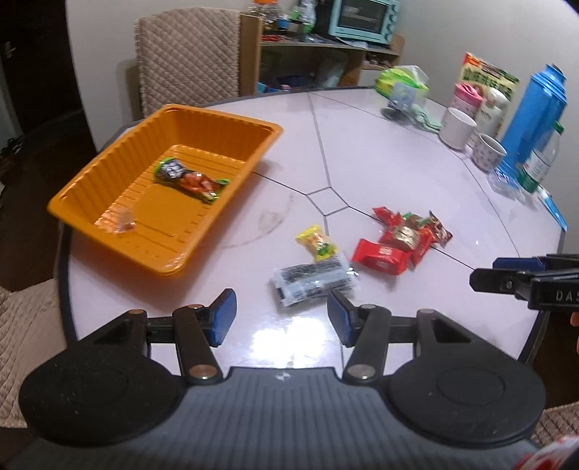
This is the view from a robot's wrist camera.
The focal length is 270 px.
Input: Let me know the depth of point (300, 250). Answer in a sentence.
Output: That's 0.320 m.
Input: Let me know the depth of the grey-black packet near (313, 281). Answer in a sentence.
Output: That's 0.267 m.
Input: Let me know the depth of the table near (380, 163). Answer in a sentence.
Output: That's 0.464 m.
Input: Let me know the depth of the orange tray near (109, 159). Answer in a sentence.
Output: That's 0.308 m.
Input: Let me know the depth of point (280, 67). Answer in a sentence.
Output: That's 1.344 m.
